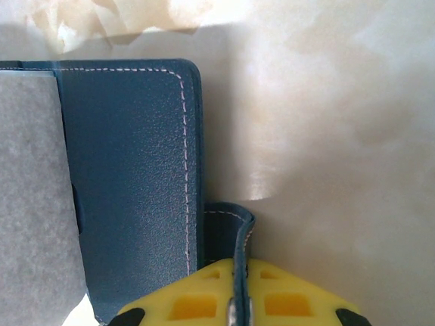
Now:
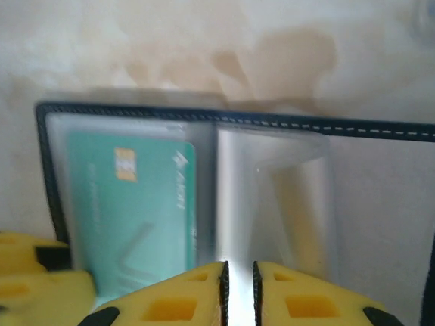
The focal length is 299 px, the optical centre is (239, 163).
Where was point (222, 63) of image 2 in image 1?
out of view
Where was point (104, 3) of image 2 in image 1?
out of view
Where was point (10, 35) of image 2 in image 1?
out of view
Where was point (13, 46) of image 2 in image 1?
out of view
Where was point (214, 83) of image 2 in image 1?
[94, 17]
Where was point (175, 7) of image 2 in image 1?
out of view
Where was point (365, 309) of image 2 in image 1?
on the gripper
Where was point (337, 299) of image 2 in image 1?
on the gripper
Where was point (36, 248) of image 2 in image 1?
out of view
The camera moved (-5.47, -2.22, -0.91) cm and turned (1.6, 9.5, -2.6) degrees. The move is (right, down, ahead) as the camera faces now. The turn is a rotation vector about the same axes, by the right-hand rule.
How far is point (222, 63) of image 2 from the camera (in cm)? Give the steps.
Match in image 1: out of view, so can't triangulate
Estimated depth ≈ 9.9 cm
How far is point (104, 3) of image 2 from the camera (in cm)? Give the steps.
Match in image 1: out of view, so can't triangulate
Estimated depth ≈ 11.1 cm
